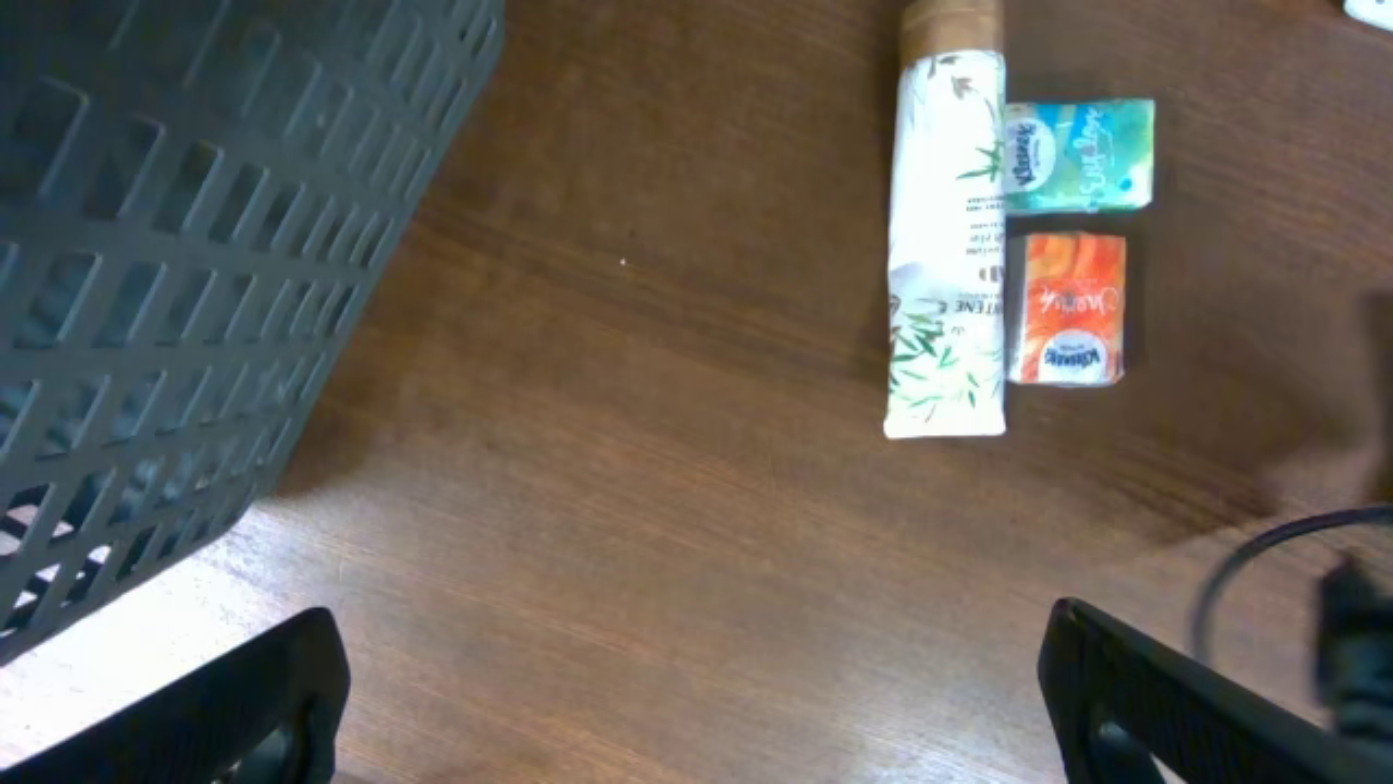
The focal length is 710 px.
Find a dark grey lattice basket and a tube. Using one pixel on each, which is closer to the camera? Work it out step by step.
Dark grey lattice basket: at (229, 127), depth: about 19.9 cm
Tube: at (945, 192), depth: about 33.2 cm
Comparison: 19.9 < 33.2
Closer: dark grey lattice basket
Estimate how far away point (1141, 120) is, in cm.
34.0
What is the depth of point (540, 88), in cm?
37.1
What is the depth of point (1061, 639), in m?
0.090
